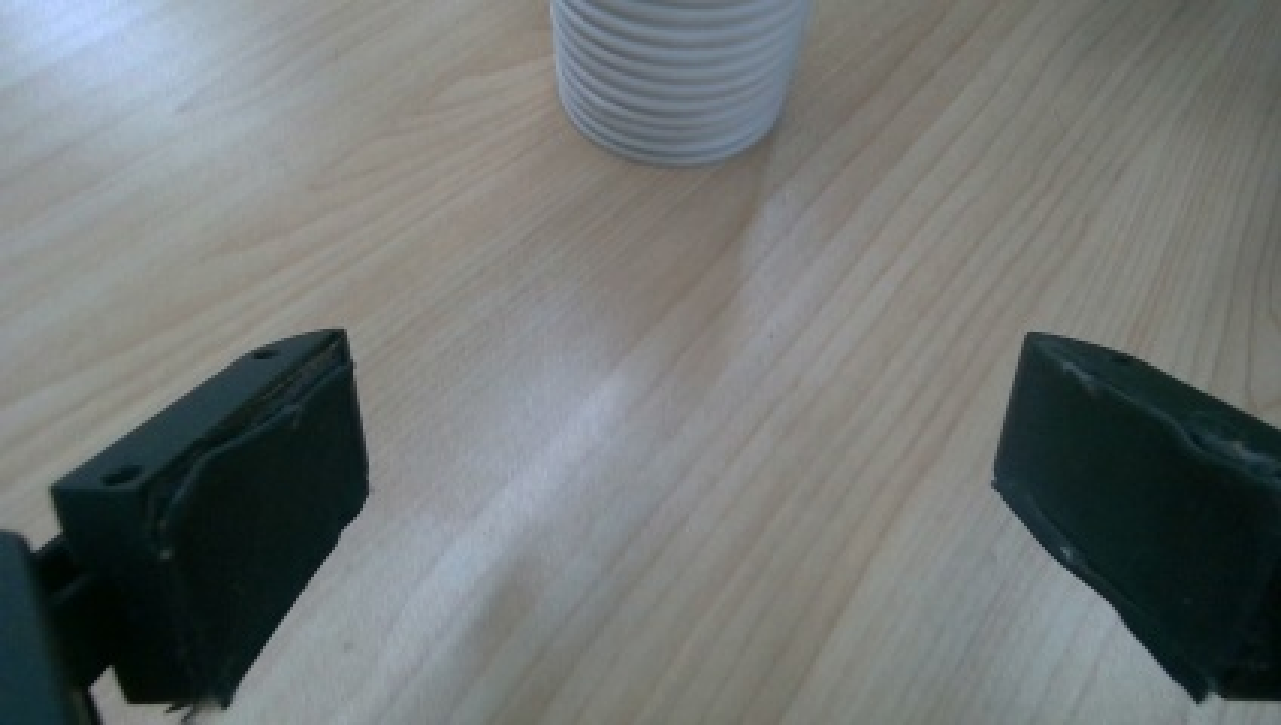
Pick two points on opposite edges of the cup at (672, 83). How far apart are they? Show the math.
Real size ≈ 6.5 cm
Endpoints: (560, 83), (787, 83)
Size in the image = 787 - 560 = 227 px
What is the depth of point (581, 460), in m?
0.154
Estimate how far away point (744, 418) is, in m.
0.160
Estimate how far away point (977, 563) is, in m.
0.146
